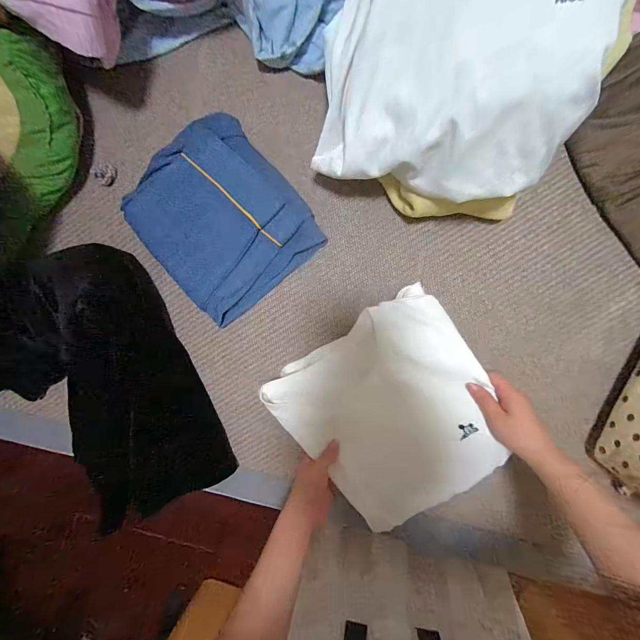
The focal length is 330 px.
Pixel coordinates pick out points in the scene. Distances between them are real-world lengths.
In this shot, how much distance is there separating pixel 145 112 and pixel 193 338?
0.378 meters

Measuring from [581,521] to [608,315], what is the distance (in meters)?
0.303

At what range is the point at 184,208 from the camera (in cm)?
50.2

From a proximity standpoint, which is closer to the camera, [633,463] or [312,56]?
[633,463]

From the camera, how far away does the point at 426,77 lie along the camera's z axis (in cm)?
34.0

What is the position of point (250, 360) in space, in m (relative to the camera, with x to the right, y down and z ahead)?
(-0.115, 0.068, 0.551)

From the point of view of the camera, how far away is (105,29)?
418 mm

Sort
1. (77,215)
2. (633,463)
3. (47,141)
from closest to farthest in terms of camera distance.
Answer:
(633,463), (47,141), (77,215)

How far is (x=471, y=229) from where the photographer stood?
502 millimetres

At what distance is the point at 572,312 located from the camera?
0.491 meters

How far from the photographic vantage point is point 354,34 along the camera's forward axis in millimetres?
371

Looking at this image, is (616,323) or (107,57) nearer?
(107,57)

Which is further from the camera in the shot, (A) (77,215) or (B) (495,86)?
(A) (77,215)

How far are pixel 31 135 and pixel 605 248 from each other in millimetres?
822

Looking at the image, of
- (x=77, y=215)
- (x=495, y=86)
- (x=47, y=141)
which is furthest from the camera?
(x=77, y=215)

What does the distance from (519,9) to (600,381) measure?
48.0 cm

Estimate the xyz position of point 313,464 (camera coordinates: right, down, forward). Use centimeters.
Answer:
(-0.8, 20.2, 46.4)

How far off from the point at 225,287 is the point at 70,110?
0.350 metres

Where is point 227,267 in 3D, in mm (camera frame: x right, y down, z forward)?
(-143, -81, 514)

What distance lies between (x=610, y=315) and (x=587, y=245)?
0.108 metres

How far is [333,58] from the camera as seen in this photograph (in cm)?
39.9

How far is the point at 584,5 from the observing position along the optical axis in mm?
281

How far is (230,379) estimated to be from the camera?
0.553 metres
